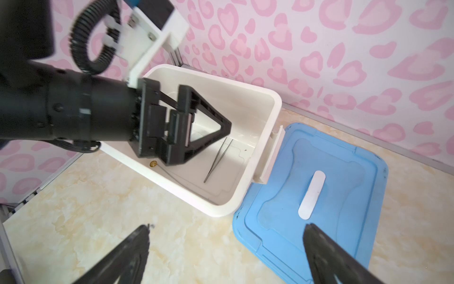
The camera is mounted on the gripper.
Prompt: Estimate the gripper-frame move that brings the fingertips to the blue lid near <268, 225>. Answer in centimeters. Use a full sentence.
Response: Move the gripper 9.2 cm to the right, 20.5 cm down and 16.0 cm forward.

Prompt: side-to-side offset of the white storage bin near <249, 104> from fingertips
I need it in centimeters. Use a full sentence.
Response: The lateral move that lines the hand up with the white storage bin near <249, 104> is 5.7 cm to the right.

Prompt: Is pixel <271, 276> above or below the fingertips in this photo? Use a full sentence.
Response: Pixel <271, 276> appears below the fingertips in the photo.

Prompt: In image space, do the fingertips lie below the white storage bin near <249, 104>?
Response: Yes.

